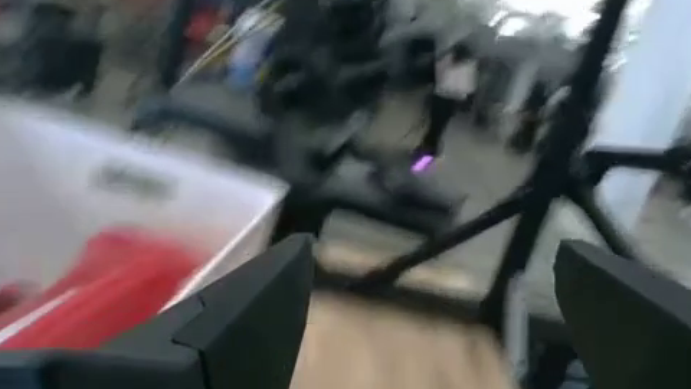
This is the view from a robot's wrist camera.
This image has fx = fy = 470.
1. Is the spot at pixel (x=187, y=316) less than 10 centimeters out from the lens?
Yep
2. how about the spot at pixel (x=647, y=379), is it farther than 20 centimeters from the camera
Nope
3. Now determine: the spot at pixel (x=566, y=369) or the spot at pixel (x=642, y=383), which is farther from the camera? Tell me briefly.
My answer is the spot at pixel (x=566, y=369).
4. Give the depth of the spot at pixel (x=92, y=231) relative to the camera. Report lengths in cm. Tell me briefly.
Maybe 49 centimeters.
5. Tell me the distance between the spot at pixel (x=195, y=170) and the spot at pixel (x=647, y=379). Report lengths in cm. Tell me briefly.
I get 45 centimeters.
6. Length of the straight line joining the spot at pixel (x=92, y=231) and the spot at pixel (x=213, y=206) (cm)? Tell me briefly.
Around 12 centimeters.
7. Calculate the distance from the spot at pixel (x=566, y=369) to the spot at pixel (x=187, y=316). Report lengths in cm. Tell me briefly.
Estimated: 80 centimeters.
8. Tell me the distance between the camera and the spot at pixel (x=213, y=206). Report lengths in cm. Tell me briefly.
Depth: 48 centimeters.
